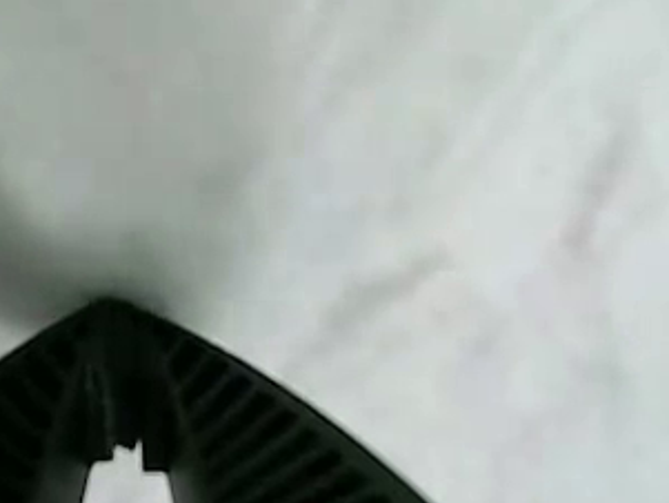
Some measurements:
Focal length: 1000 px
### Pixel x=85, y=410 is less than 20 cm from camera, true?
yes

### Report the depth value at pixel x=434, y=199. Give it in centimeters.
approx. 14.6 cm

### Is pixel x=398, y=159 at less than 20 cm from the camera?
yes

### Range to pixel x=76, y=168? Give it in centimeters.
approx. 13.3 cm

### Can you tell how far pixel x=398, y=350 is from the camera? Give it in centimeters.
approx. 16.5 cm

